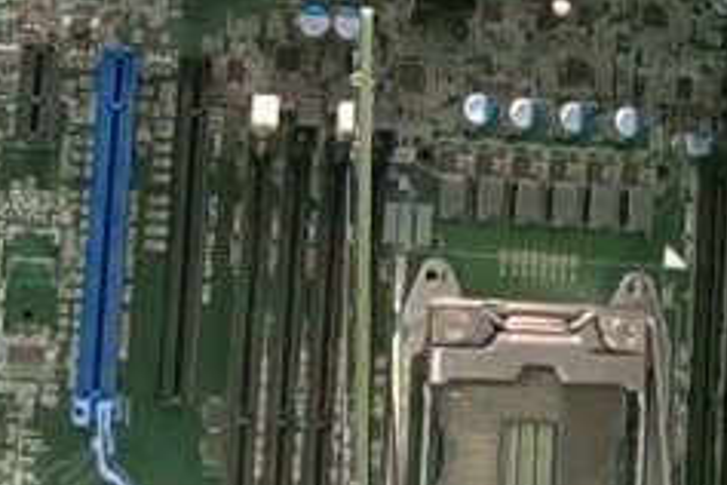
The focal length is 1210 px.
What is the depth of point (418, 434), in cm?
32.3
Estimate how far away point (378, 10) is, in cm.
33.0
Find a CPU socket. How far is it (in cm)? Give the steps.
Position in the image: (529, 406)
Opposite edges: (392, 449), (671, 462)
Span in pixels = sqrt((671 - 392)**2 + (462 - 449)**2) = 279 px
Actual span ~ 7.7 cm
Distance from the camera = focal length * actual span / span in pixels = 1210 * 7.7 / 279 = 33.4 cm
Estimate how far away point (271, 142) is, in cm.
31.8
